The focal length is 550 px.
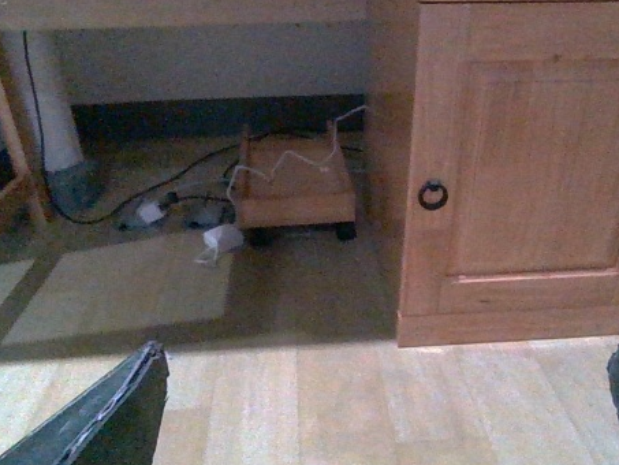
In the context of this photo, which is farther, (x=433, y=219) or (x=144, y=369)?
(x=433, y=219)

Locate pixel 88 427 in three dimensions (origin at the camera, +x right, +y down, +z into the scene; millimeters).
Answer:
(-31, 27, 76)

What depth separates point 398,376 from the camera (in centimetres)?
84.0

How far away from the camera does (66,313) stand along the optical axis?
1.032 m

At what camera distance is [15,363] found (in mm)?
917

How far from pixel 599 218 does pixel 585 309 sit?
0.162 metres

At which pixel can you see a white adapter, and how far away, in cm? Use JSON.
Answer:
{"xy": [219, 242], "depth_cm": 117.2}

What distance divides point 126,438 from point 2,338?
104.2 centimetres

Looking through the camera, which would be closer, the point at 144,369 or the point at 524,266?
the point at 144,369

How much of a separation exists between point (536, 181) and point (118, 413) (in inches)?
30.31

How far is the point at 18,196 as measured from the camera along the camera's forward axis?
1.266 meters

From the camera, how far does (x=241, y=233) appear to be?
120.2cm

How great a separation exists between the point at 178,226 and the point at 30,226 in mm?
365

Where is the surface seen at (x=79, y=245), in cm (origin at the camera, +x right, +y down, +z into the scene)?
(-51.4, 3.0, 124.7)

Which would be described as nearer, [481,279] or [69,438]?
[69,438]

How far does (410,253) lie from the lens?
811 millimetres

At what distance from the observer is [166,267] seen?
114.4cm

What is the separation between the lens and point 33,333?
98.5cm
